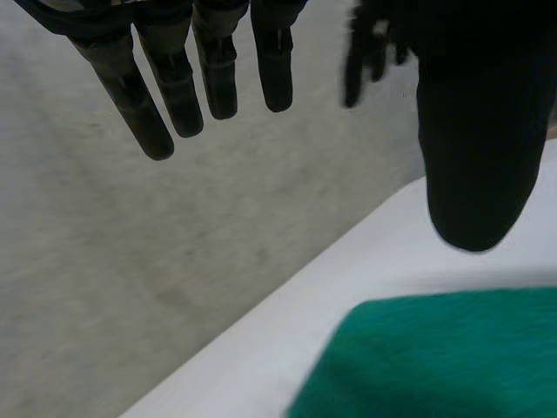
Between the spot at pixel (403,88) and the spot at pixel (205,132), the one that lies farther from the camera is the spot at pixel (403,88).
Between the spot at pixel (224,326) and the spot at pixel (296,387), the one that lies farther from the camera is the spot at pixel (224,326).
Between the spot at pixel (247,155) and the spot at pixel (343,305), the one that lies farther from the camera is the spot at pixel (247,155).
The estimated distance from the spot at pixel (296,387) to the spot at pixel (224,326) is 30.6 cm.
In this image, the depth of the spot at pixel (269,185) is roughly 70.3 cm.
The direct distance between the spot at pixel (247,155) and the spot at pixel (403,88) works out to 51.7 cm.
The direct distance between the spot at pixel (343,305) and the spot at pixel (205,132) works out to 41.5 cm.
